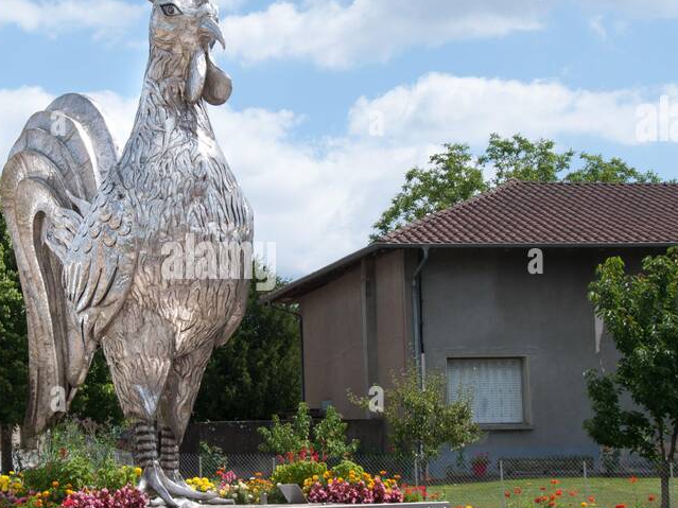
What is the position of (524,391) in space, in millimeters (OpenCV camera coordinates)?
(4305, 3218, 32038)

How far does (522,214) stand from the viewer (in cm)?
3372

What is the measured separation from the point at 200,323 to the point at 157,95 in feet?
6.27

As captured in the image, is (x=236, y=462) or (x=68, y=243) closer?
(x=68, y=243)

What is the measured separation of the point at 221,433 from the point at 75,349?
1751 cm

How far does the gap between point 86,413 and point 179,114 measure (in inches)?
872

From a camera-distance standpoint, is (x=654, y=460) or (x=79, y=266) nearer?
(x=79, y=266)

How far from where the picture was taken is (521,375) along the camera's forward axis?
3217cm

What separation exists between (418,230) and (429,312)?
1.96 m

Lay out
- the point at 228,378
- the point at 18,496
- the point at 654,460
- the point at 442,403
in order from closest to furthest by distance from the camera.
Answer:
1. the point at 18,496
2. the point at 654,460
3. the point at 442,403
4. the point at 228,378

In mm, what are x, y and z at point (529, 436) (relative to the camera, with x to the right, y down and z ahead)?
(4380, 4206, 31641)

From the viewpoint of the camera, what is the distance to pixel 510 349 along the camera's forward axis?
32.0 m

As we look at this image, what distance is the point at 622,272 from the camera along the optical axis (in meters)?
24.3

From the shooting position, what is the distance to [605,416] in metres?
23.4

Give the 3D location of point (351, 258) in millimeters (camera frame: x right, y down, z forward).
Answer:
(297, 104, 32617)

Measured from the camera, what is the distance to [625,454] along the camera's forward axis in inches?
1263

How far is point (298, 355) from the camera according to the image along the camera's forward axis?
48421 mm

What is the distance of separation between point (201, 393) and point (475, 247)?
54.7 feet

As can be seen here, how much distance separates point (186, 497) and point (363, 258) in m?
22.7

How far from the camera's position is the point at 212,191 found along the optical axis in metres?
10.9

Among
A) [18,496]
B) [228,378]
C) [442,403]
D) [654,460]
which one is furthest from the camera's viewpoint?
[228,378]

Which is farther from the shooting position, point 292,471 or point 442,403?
point 442,403

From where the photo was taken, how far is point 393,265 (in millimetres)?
32413
